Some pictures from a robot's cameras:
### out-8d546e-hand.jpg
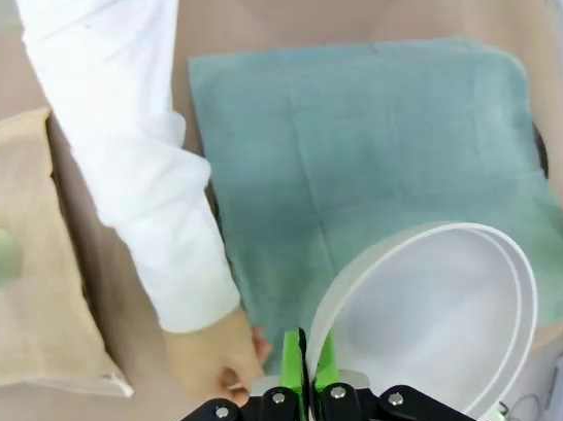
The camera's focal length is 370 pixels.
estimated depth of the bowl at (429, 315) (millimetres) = 163
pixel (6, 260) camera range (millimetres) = 330
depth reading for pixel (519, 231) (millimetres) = 428
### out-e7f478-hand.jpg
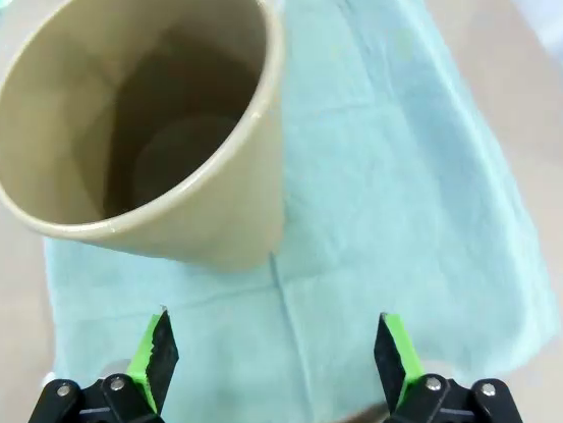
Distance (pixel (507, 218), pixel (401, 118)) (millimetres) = 98
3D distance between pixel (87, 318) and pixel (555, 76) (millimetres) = 430
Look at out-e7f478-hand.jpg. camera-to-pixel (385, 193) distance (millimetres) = 223
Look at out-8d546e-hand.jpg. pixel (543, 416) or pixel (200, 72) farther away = pixel (543, 416)
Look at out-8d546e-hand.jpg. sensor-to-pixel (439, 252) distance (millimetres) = 153
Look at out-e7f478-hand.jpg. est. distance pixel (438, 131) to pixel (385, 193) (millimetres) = 57
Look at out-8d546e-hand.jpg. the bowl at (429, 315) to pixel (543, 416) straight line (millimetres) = 2424
